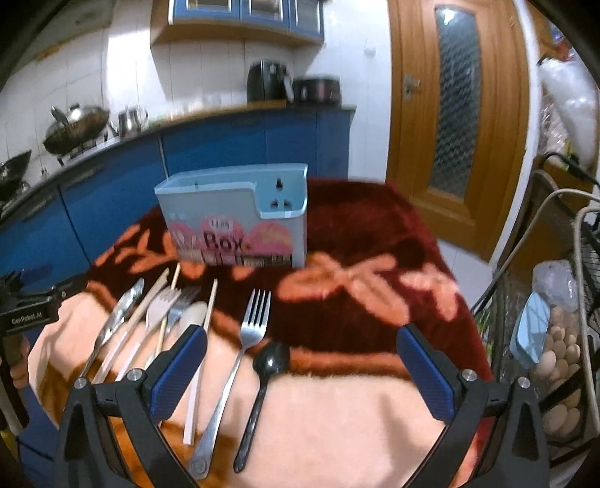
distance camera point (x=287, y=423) 13.5cm
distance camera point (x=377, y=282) 24.7cm
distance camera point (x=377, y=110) 119.9cm
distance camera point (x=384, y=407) 13.9cm
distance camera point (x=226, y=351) 18.5cm
